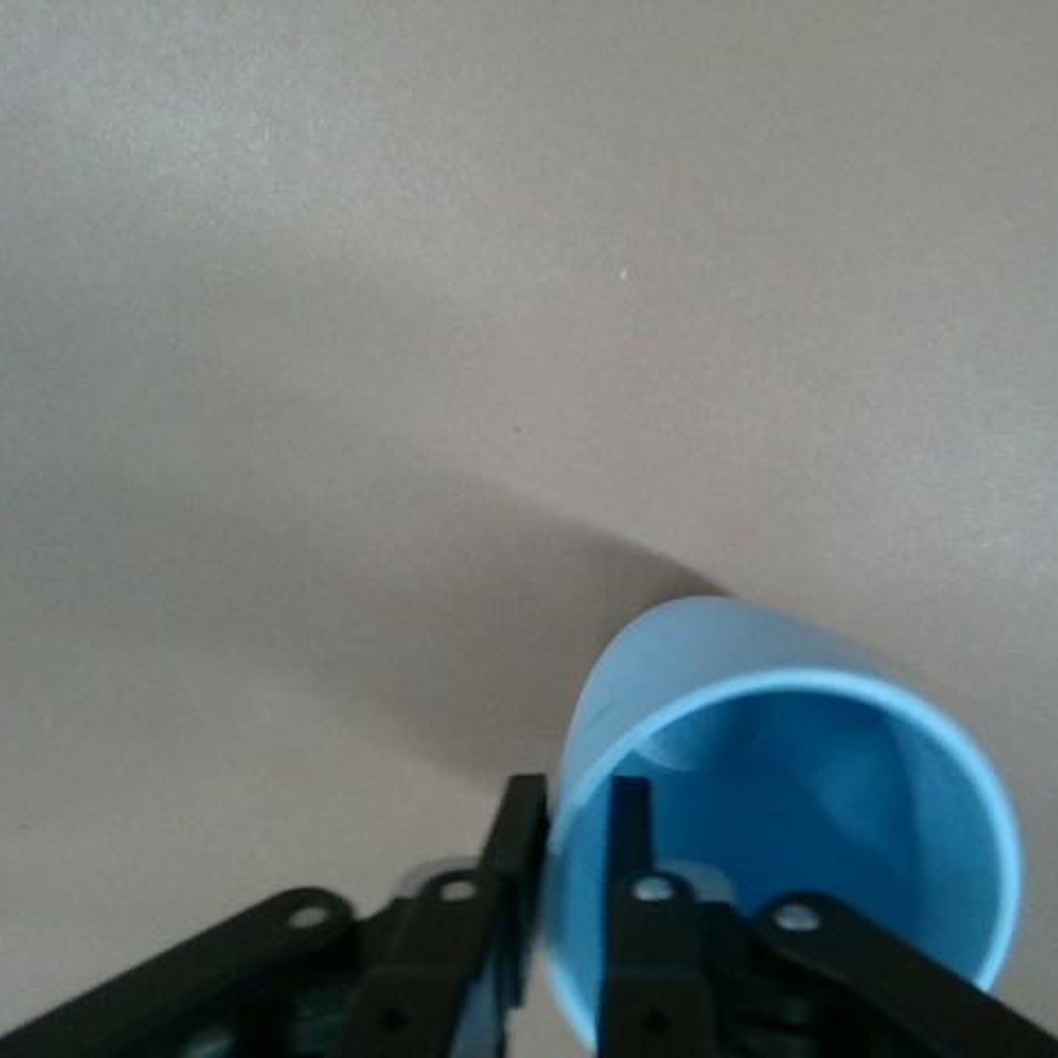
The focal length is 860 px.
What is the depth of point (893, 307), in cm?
21.5
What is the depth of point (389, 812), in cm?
23.7
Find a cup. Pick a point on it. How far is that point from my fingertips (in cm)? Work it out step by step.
Where the fingertips would meet: at (577, 861), depth ~ 16.4 cm
Cup: at (803, 772), depth ~ 21.3 cm
Ahead = object depth - fingertip depth = 21.3 - 16.4 = 4.9 cm
Right of the fingertips ~ 5.3 cm
Down from the fingertips ~ -0.4 cm
Total distance = sqrt(ahead**2 + right**2 + down**2) = sqrt(4.9**2 + 5.3**2 + (-0.4)**2) = 7.2 cm
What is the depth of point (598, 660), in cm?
22.3
